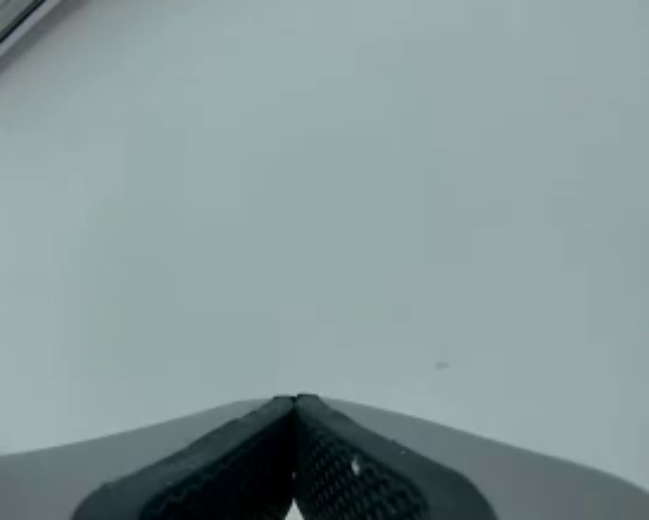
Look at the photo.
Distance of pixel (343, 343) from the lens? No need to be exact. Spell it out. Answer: six hundred twenty millimetres
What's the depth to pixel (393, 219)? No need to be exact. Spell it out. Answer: six hundred twenty-three millimetres
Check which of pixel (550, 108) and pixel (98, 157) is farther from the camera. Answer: pixel (98, 157)
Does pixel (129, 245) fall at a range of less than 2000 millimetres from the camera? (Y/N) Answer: Y
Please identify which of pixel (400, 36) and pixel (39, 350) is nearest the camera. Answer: pixel (400, 36)
